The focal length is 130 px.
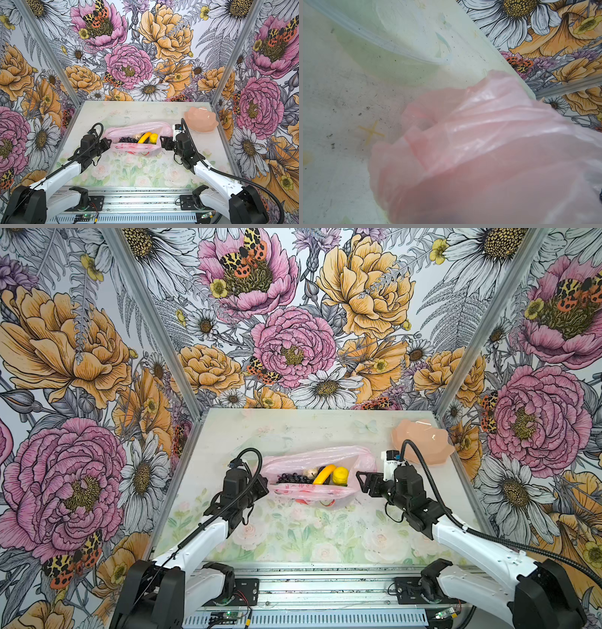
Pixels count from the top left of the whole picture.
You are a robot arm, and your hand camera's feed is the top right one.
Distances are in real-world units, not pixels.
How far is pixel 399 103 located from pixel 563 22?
596 millimetres

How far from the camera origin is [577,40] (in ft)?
1.703

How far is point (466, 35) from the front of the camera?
1.268 feet

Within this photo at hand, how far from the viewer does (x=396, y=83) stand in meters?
0.193

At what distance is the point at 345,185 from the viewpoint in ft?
0.416

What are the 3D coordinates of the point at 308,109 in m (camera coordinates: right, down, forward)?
(-0.151, -0.002, 0.116)

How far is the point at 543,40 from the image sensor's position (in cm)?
51.9

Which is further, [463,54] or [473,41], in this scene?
[473,41]

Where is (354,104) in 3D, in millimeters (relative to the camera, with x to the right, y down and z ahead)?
(-124, -9, 147)

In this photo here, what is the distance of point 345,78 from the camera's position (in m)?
0.145

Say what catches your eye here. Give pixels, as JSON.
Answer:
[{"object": "bag", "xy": [487, 155]}]

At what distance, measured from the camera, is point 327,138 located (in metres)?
0.123

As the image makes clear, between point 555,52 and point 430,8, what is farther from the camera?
point 555,52

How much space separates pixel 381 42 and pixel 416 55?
0.062 meters

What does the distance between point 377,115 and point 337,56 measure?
85 mm

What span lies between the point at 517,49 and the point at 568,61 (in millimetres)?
247

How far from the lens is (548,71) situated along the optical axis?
2.213ft

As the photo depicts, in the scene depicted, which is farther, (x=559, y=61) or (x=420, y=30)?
(x=559, y=61)
